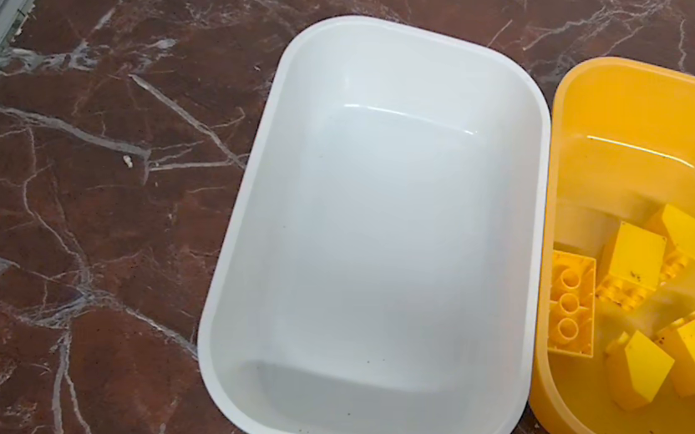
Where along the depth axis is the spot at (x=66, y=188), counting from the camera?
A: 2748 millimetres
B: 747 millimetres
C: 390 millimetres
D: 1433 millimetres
C
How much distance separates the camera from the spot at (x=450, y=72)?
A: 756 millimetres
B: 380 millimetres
B
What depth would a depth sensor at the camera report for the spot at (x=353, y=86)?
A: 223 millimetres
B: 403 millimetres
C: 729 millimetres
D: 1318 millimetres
B
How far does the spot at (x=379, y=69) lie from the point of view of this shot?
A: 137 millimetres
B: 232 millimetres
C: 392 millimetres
C
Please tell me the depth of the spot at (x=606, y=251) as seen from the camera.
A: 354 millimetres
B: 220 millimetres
A
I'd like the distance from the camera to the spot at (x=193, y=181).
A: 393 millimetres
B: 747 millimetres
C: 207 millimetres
A
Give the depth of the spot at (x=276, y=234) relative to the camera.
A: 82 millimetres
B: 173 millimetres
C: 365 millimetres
C
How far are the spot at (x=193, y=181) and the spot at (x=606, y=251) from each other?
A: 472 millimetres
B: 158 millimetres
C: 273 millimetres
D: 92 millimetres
C
